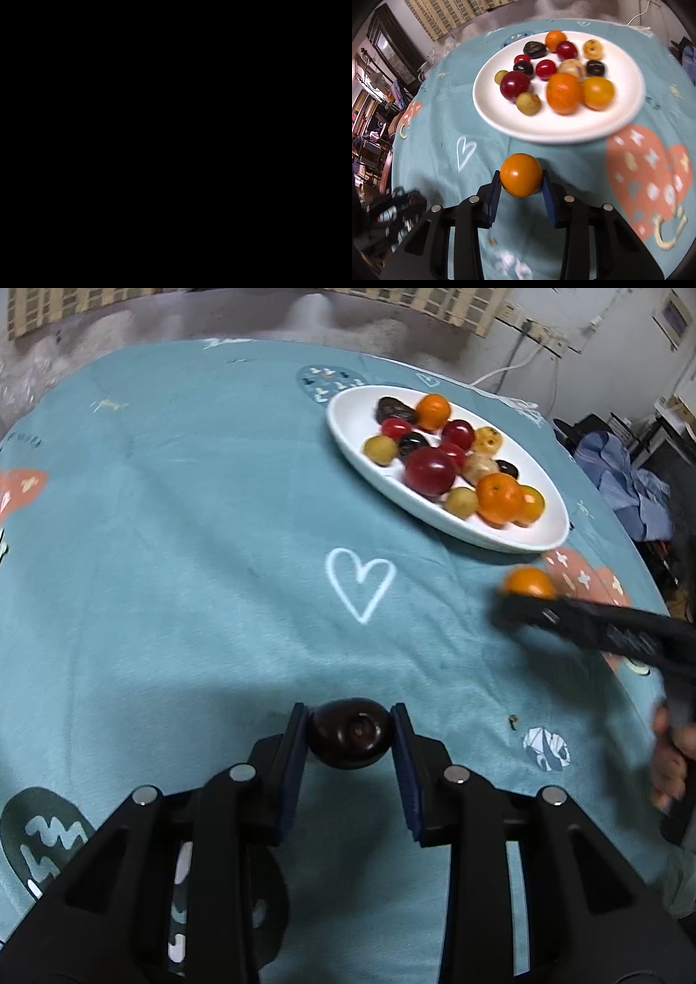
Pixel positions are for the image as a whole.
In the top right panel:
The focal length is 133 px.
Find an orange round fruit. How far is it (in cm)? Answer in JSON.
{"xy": [521, 174], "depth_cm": 9.8}
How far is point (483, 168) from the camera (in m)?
0.16
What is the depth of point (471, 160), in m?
0.17
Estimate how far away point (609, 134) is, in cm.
12.4
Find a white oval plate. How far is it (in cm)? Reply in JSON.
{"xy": [503, 121], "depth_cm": 15.2}
